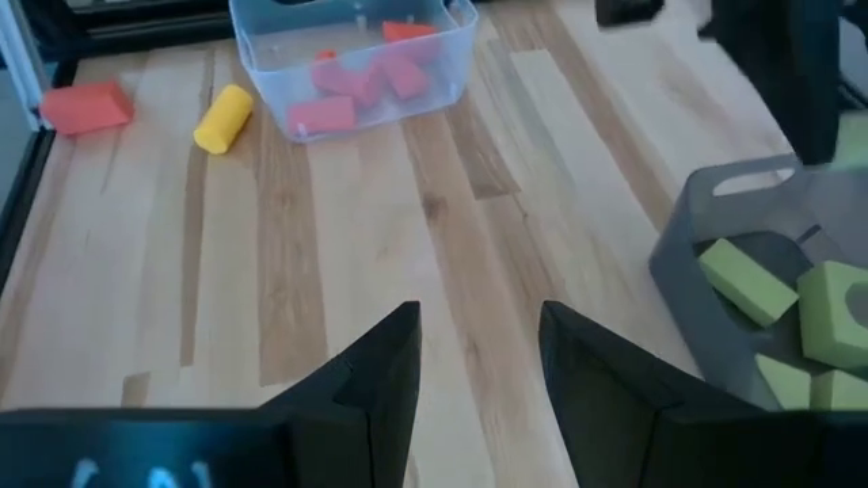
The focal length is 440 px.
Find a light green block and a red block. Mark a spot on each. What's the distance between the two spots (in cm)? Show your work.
Light green block: at (746, 283), depth ~ 30.0 cm
Red block: at (86, 107), depth ~ 39.4 cm
Difference across the image ~ 55.4 cm
Depth difference = 39.4 - 30.0 = 9.4 cm
Distance = sqrt(difference across the image**2 + depth difference**2) = sqrt(55.4**2 + 9.4**2) = 56.2 cm
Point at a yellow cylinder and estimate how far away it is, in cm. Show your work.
Position in the image: (224, 119)
Opposite edges: (204, 150), (243, 91)
Apparent size = sqrt((243 - 204)**2 + (150 - 91)**2) = 71 px
Real size ~ 6.7 cm
Distance from the camera = focal length * real size / apparent size = 440 * 6.7 / 71 = 41.5 cm
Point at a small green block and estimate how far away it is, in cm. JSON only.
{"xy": [838, 393], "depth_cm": 24.2}
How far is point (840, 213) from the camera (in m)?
0.306
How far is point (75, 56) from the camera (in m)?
0.465
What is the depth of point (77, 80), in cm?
45.3
